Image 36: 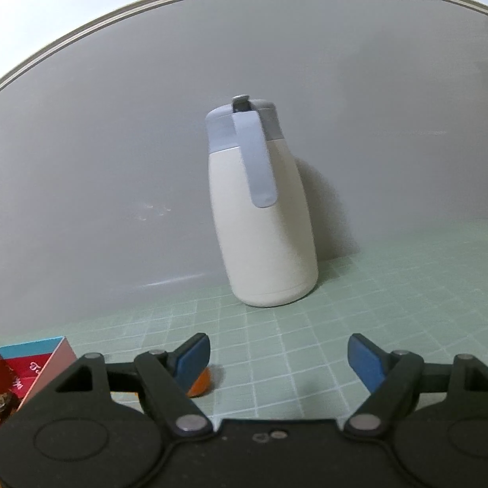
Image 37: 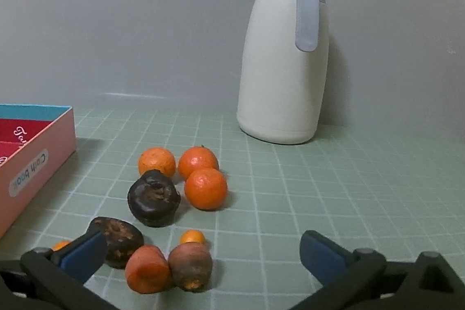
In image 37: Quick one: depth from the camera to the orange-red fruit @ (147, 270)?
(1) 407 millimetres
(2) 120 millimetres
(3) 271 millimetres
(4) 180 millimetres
(4) 180 millimetres
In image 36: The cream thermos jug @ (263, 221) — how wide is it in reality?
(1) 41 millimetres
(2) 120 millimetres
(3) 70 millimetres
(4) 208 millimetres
(2) 120 millimetres
